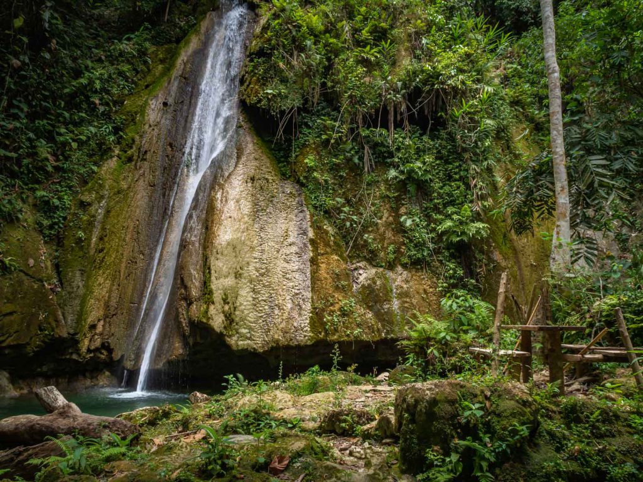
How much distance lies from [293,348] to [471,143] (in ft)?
20.5

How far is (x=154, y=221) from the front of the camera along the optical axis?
909 centimetres

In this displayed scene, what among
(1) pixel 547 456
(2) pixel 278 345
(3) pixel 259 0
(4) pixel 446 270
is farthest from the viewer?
(3) pixel 259 0

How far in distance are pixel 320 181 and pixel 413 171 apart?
7.32 feet

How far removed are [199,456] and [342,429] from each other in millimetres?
1358

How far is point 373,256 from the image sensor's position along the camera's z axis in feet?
26.0

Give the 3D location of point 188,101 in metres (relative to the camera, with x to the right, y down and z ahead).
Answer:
(-3.74, -3.91, 10.27)

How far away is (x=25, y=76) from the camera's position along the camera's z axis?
8602mm

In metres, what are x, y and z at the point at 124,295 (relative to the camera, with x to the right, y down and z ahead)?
(-4.37, 1.20, 8.12)

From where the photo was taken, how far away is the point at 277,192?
25.6ft

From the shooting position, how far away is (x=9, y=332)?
22.1ft

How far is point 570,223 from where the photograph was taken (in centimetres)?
641

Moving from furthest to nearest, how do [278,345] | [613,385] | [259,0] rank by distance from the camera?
1. [259,0]
2. [278,345]
3. [613,385]

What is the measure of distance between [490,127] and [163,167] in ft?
26.9

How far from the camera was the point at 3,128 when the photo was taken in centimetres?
802

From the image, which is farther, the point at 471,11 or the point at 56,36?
the point at 471,11

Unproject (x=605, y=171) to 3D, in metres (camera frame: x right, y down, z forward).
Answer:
(4.77, -1.18, 6.17)

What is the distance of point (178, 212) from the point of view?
8.95m

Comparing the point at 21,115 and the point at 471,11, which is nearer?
the point at 21,115

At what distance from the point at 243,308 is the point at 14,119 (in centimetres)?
704

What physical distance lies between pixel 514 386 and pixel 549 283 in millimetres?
4014

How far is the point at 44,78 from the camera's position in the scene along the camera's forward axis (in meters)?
8.86
